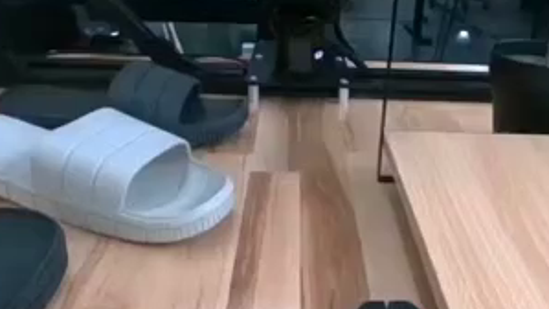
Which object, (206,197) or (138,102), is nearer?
(206,197)

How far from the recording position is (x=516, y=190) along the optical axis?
0.40 meters

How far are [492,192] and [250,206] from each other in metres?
0.18

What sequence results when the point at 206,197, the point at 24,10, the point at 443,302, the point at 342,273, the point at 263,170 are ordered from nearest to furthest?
1. the point at 443,302
2. the point at 342,273
3. the point at 206,197
4. the point at 263,170
5. the point at 24,10

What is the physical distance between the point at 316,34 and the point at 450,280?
1.572 feet

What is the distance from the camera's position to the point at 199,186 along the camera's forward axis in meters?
0.48

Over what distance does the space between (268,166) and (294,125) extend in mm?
112

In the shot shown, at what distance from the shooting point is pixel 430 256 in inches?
12.64

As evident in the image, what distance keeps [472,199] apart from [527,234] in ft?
0.17

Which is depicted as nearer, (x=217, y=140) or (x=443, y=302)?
(x=443, y=302)

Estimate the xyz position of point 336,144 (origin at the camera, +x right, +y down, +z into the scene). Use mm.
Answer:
(64, -9, 603)

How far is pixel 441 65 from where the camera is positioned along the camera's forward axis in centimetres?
86.4

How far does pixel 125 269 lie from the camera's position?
39.0 cm

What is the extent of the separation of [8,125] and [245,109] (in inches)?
8.45

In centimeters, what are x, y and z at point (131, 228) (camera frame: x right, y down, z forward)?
(-9.7, 5.2, 41.8)

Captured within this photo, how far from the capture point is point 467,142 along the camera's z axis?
486 millimetres

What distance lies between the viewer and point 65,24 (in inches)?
34.46

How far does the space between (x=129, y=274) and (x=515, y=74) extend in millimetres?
373

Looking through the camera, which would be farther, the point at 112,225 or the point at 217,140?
the point at 217,140

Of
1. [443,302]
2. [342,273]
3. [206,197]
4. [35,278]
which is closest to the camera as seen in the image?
[443,302]

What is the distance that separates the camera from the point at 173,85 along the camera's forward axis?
0.60 metres

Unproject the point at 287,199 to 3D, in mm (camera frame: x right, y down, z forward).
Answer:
(11, 37, 486)

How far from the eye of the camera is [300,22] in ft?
2.36
